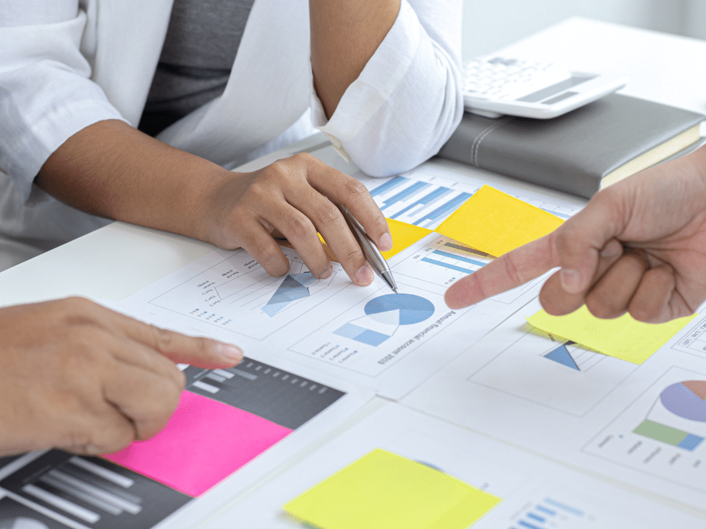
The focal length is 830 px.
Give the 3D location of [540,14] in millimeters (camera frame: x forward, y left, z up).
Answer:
(2900, -643, 860)

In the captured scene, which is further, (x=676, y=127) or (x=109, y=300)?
(x=676, y=127)

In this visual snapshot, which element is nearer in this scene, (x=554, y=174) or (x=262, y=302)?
(x=262, y=302)

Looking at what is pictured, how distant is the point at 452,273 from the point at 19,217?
2.20 ft

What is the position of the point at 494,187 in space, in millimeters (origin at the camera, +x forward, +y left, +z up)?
(983, -164, 90)

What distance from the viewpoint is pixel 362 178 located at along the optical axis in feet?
3.33

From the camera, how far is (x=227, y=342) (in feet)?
2.18

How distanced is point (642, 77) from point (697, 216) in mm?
731

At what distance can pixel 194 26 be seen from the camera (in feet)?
3.77

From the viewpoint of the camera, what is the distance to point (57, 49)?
3.22ft

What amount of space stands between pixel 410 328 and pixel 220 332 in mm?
159

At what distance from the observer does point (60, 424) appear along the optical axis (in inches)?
20.1

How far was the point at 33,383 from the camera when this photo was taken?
51 centimetres

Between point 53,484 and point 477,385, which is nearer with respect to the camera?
point 53,484

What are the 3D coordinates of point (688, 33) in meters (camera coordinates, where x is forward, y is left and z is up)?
(2.80, -1.10, 0.76)

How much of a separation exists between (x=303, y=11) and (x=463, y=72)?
246mm

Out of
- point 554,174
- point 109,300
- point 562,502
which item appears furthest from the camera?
point 554,174

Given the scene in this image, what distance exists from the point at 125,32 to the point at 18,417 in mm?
677

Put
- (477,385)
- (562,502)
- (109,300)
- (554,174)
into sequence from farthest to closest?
(554,174) > (109,300) > (477,385) > (562,502)

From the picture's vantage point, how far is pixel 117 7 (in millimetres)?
1042

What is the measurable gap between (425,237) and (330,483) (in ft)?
1.30

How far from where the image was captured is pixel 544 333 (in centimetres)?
69

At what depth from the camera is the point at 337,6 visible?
941mm
